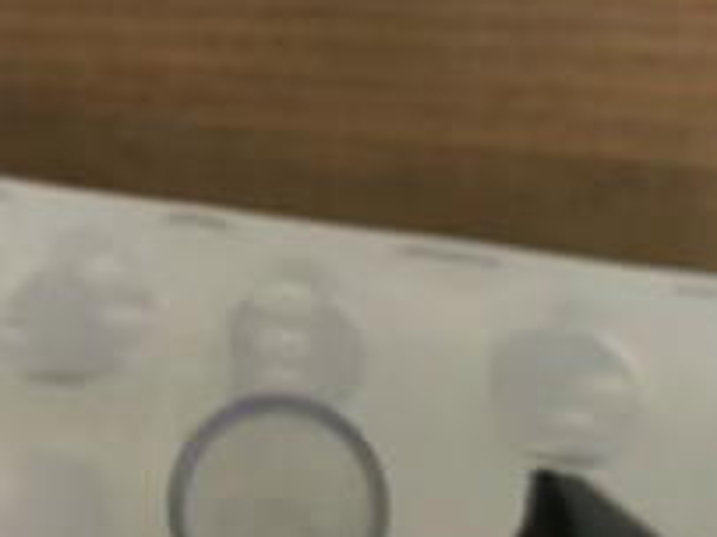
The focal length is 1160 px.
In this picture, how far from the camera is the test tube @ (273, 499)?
13.0 centimetres

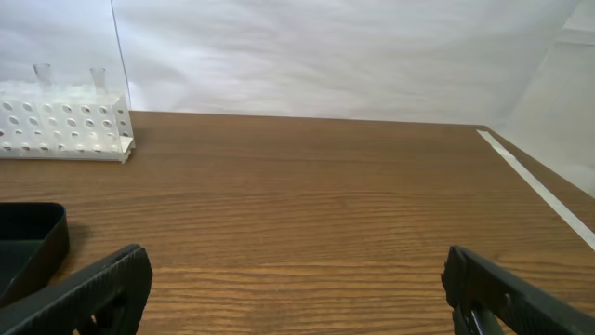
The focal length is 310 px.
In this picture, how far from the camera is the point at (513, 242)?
37.9 centimetres

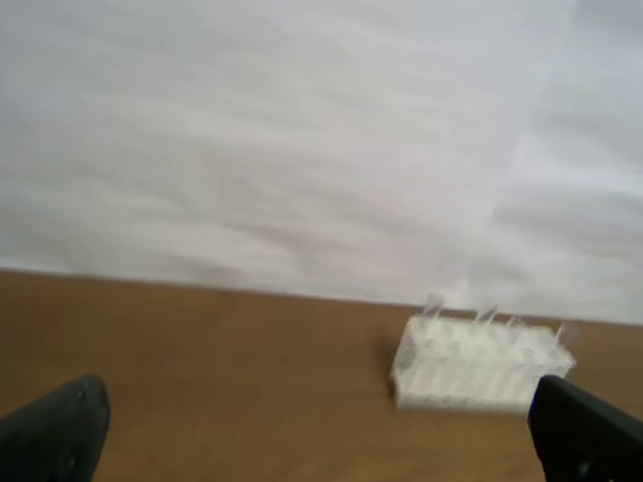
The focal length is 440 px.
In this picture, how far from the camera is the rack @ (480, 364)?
46.8 centimetres

